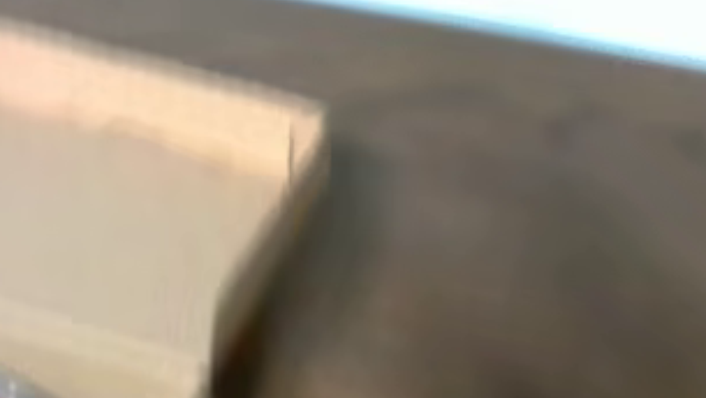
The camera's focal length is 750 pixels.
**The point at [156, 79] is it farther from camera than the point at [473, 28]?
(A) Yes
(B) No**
(B) No

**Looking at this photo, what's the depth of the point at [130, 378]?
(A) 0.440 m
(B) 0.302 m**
(B) 0.302 m

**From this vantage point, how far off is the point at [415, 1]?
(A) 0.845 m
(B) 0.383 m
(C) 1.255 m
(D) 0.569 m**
(D) 0.569 m

